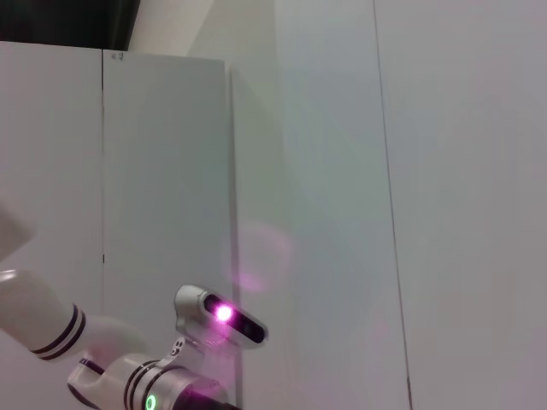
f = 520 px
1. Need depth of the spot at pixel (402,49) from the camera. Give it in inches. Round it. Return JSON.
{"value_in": 29}
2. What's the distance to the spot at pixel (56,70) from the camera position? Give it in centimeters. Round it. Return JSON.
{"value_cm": 141}
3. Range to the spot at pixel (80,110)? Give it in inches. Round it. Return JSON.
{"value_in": 55}
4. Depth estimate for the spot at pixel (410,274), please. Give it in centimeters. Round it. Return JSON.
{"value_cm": 73}
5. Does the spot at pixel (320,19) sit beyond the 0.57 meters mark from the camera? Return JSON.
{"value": true}
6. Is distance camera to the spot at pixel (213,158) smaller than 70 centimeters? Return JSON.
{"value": false}
